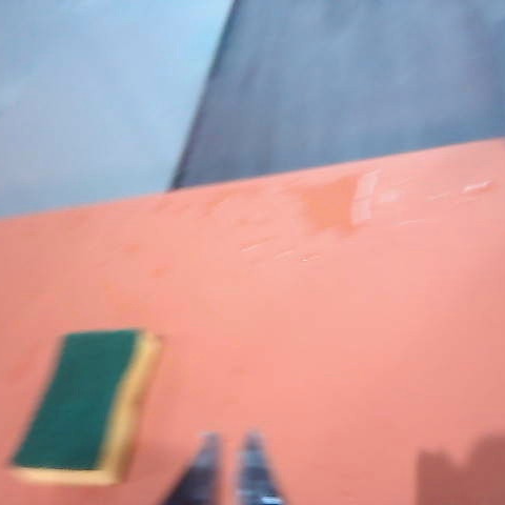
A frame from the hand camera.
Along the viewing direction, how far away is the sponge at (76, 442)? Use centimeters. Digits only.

31.6

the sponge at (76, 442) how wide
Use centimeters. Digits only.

7.0

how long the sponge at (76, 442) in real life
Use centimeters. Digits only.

10.7

